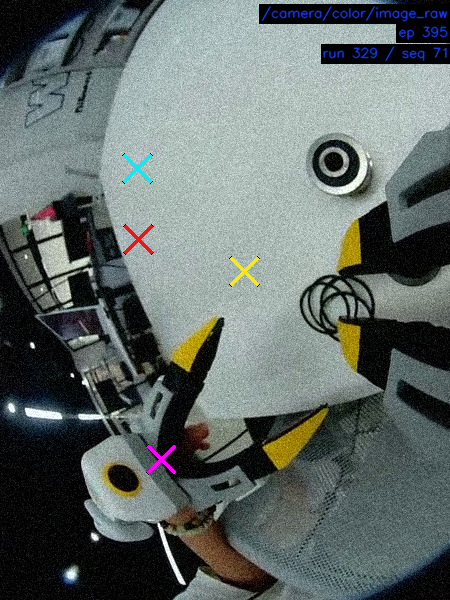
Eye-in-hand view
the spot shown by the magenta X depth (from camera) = 5.1 in
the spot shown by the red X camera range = 17.8 in
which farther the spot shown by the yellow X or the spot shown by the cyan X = The spot shown by the cyan X
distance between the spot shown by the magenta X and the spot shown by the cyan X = 19.7 in
